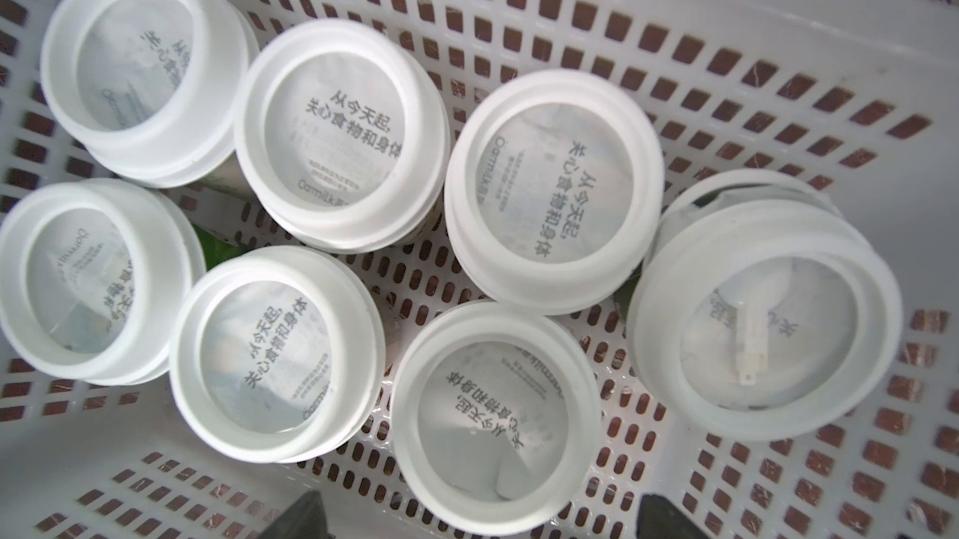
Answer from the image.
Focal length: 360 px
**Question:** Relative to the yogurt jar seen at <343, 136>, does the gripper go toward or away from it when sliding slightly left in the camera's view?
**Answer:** toward

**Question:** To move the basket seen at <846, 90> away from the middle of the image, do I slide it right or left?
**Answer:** right

